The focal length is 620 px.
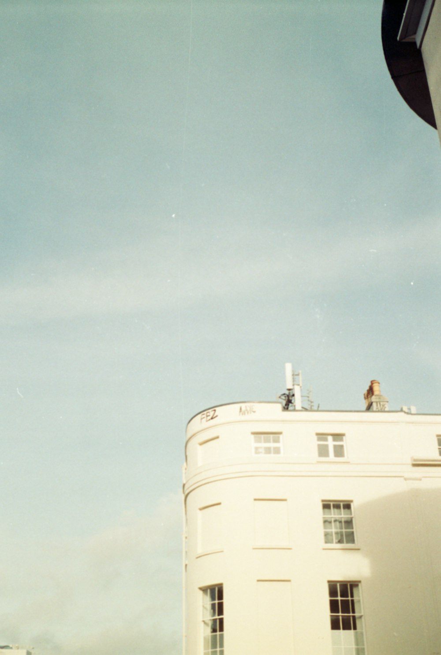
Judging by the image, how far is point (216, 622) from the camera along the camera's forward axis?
27.9m

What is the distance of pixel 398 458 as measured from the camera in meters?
31.4

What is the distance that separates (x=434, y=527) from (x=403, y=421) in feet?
17.6

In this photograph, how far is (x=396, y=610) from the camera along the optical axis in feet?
90.9

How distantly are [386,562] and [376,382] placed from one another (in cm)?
1074

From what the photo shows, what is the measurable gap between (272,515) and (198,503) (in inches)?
152

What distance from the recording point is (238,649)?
26.7m

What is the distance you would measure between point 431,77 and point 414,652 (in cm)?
2463

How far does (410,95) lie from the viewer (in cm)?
1375

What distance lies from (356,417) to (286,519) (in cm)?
652

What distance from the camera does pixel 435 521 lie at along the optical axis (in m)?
29.9

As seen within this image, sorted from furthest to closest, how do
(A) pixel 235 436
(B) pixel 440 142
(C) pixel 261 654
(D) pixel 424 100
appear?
(A) pixel 235 436, (C) pixel 261 654, (D) pixel 424 100, (B) pixel 440 142

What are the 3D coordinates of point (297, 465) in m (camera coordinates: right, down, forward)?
(3.81, 6.84, 30.83)

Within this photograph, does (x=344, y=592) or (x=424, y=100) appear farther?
(x=344, y=592)

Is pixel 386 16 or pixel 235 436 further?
pixel 235 436

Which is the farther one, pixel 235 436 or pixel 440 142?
pixel 235 436

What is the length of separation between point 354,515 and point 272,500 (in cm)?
397

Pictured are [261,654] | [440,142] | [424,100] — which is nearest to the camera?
[440,142]

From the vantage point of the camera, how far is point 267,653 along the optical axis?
2655cm

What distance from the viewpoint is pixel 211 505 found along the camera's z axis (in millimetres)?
30547

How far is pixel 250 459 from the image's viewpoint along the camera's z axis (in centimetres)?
3067

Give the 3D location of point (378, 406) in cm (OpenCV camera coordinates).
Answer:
(886, 443, 3491)

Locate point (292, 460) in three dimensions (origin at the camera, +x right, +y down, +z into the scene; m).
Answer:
(3.56, 6.57, 30.91)
